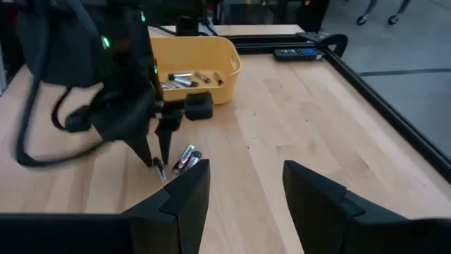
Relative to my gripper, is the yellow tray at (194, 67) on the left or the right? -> Left
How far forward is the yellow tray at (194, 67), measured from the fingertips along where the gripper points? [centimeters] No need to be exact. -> 43 cm
